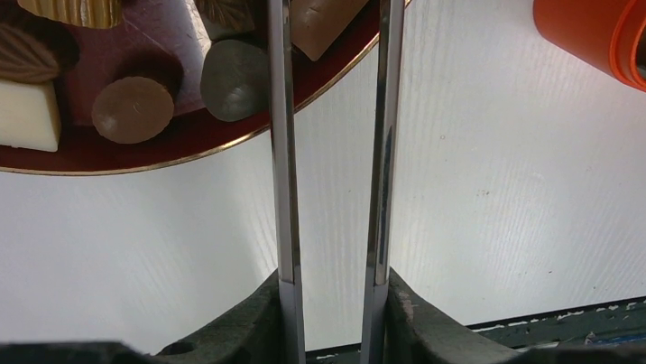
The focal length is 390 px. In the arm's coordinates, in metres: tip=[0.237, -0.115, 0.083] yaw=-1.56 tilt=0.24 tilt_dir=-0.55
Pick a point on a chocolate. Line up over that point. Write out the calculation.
Chocolate: at (135, 109)
Spot straight below the gripper: (317, 166)
Error right in the picture ~ -0.072 m
Error up in the picture ~ 0.047 m
Picture right, in the arm's axes = (cos(yaw), sin(yaw)) = (cos(-1.56), sin(-1.56)) = (0.011, -1.000)
Picture up, in the arm's axes = (-sin(yaw), cos(yaw)) = (1.000, 0.011)
Move = error right * picture right + error up * picture up = -0.072 * (0.011, -1.000) + 0.047 * (1.000, 0.011) = (0.046, 0.073) m
Target = tip + move = (0.237, -0.115) + (0.046, 0.073) = (0.283, -0.042) m
Length of the move = sqrt(0.046**2 + 0.073**2) = 0.086 m
Lined up before moving (within 0.02 m)? 0.086 >= 0.02, so no
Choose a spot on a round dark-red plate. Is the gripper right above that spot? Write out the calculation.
Round dark-red plate: at (59, 162)
Spot straight below the gripper: (317, 166)
Error right in the picture ~ -0.108 m
Error up in the picture ~ 0.027 m
Picture right, in the arm's axes = (cos(yaw), sin(yaw)) = (cos(-1.56), sin(-1.56)) = (0.011, -1.000)
Picture up, in the arm's axes = (-sin(yaw), cos(yaw)) = (1.000, 0.011)
Move = error right * picture right + error up * picture up = -0.108 * (0.011, -1.000) + 0.027 * (1.000, 0.011) = (0.026, 0.108) m
Target = tip + move = (0.237, -0.115) + (0.026, 0.108) = (0.263, -0.007) m
Length of the move = sqrt(0.026**2 + 0.108**2) = 0.111 m
Lined up (within 0.02 m)? 0.111 >= 0.02, so no
